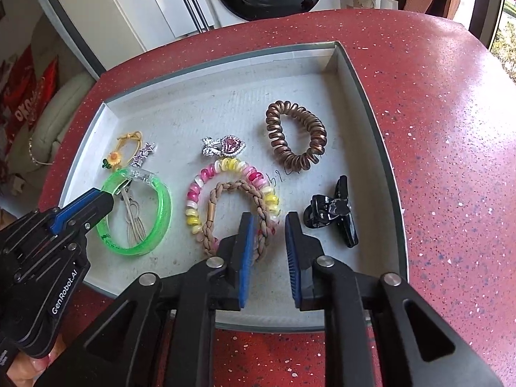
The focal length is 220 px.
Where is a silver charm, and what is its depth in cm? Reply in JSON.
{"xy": [228, 146], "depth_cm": 16.4}
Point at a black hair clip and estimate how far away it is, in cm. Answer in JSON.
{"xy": [324, 209], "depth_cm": 11.7}
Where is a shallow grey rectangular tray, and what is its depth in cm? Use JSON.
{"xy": [222, 97], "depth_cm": 20.8}
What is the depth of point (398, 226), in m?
0.09
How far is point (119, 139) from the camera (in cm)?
21.0
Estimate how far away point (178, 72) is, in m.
0.20
